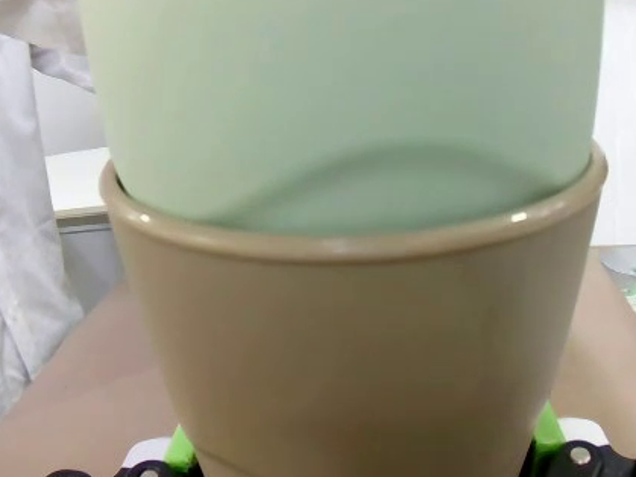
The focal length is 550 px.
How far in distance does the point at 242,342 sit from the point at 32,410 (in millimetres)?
488

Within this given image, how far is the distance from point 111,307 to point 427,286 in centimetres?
62.8

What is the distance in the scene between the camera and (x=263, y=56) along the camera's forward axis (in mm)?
56

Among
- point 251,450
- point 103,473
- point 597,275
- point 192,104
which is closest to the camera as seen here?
point 192,104

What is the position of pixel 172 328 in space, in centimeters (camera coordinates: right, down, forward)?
(-2.1, 1.3, 7.6)

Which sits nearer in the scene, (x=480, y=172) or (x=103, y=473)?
(x=480, y=172)

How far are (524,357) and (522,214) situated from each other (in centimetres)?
2.4

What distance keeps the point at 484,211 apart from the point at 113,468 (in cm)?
40.9

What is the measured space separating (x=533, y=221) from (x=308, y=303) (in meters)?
0.03

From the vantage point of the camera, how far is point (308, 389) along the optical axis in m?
0.07

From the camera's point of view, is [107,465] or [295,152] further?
[107,465]

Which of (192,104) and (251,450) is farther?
(251,450)

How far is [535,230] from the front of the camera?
6.3 centimetres

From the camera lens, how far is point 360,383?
0.07m

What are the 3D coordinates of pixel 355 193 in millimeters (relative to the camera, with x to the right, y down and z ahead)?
(4, -5, 62)

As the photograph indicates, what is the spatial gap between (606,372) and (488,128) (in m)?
0.43

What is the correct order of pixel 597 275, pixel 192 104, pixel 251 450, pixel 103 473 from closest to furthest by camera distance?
pixel 192 104
pixel 251 450
pixel 103 473
pixel 597 275

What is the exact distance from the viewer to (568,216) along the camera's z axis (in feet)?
0.21

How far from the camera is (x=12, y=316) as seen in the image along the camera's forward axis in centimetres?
55.5

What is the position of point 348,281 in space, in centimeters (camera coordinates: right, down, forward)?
(0.3, 0.5, 6.2)

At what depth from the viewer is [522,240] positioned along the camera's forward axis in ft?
0.21

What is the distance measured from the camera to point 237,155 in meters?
0.06

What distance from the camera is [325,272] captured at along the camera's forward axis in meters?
0.06
